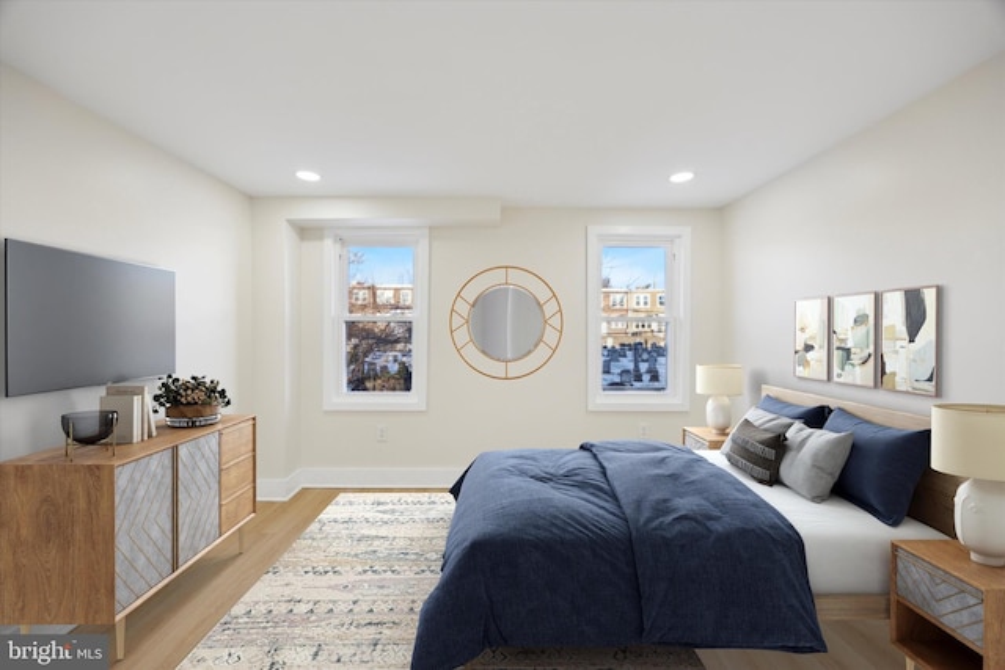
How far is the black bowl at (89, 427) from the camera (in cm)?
223.2
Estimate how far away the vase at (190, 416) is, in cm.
279.3
